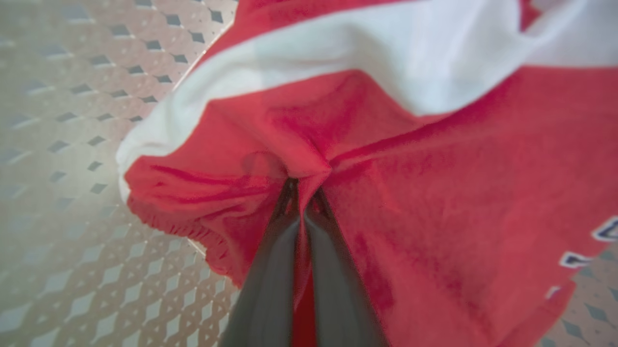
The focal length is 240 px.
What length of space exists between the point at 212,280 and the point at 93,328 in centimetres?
5.6

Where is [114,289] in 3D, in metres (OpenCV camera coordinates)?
(-0.083, 0.052, 0.095)

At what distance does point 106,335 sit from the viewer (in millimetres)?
85

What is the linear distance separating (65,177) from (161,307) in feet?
0.23

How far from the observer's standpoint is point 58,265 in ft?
0.26

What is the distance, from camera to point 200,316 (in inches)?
4.65

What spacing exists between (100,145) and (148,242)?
0.05 metres

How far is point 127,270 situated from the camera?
0.10 metres

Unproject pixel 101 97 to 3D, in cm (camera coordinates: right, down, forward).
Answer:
(-7.9, -2.7, 8.5)

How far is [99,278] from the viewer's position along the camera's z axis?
0.09m

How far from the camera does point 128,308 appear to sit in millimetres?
96

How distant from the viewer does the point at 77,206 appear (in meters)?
0.09

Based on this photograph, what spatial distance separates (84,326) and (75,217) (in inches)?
1.63

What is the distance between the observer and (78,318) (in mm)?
81

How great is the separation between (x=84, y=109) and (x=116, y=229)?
5.6 centimetres

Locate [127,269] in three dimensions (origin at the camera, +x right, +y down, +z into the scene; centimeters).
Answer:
(-8.3, 4.6, 10.3)

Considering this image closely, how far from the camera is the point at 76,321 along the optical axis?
79mm

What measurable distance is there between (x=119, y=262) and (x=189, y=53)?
0.10 metres
